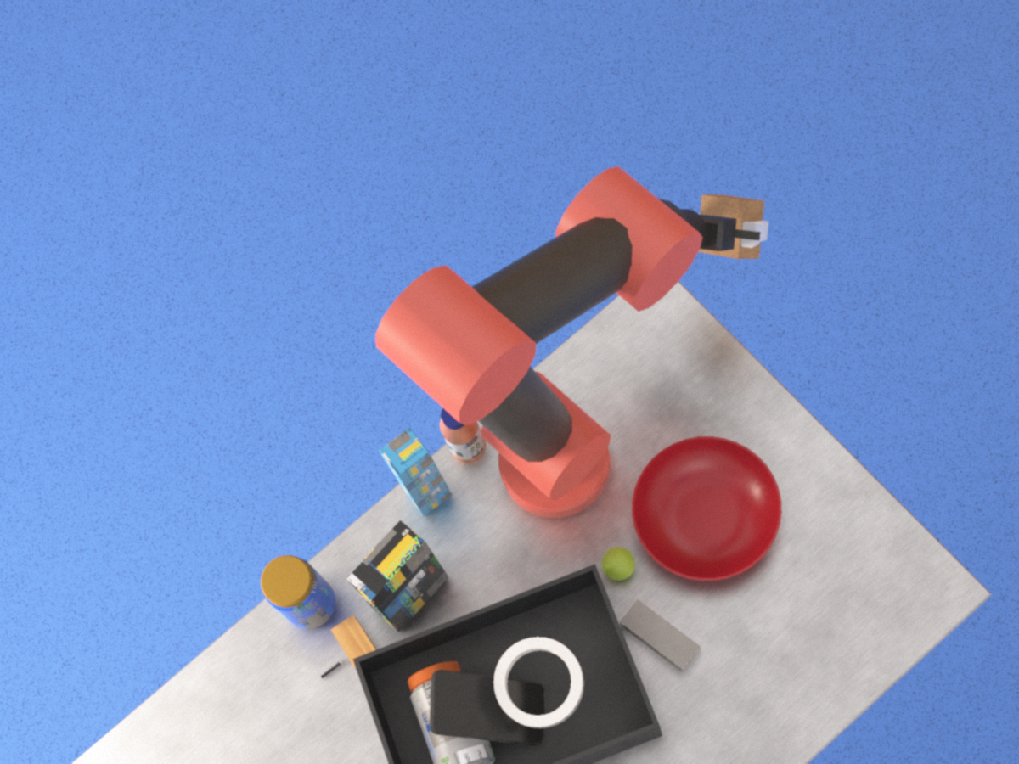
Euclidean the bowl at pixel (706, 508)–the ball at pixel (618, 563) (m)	0.13
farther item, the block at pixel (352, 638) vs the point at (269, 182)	point at (269, 182)
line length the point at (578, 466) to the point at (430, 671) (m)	0.29
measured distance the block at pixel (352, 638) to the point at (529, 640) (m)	0.22
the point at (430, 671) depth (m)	2.11
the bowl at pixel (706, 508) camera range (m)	2.20
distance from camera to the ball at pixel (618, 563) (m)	2.16
